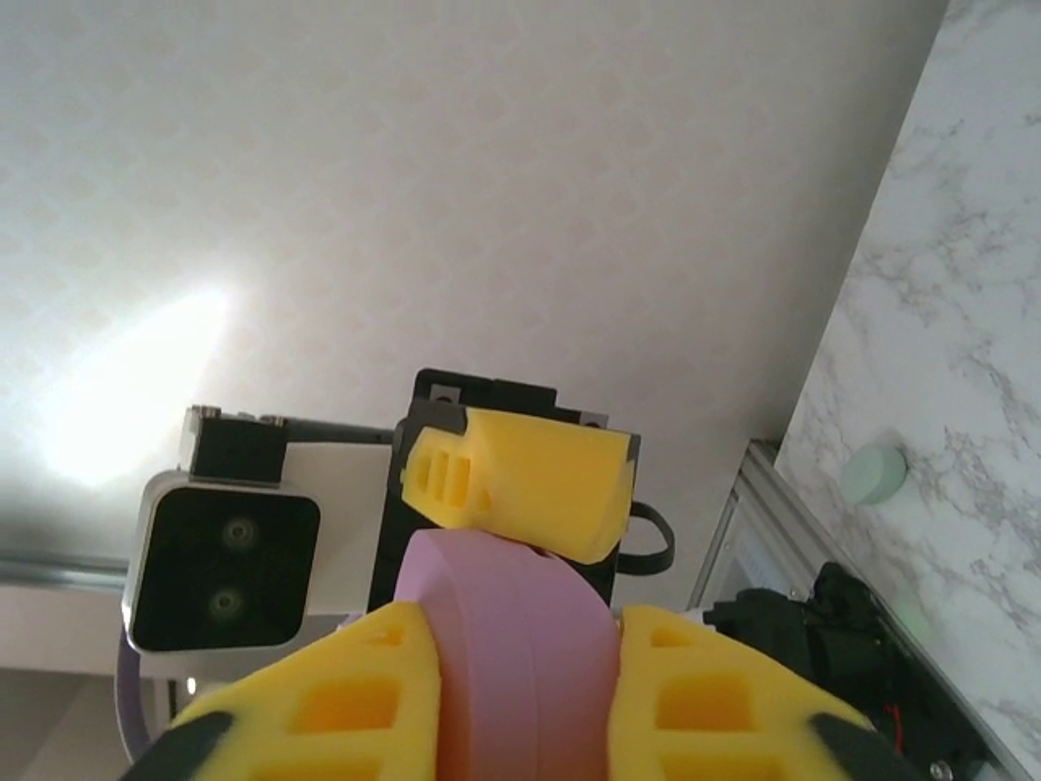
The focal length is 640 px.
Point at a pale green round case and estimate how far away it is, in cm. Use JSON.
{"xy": [874, 477], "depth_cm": 52.8}
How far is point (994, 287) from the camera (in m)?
0.461
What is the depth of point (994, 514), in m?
0.436
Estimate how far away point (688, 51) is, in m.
0.605
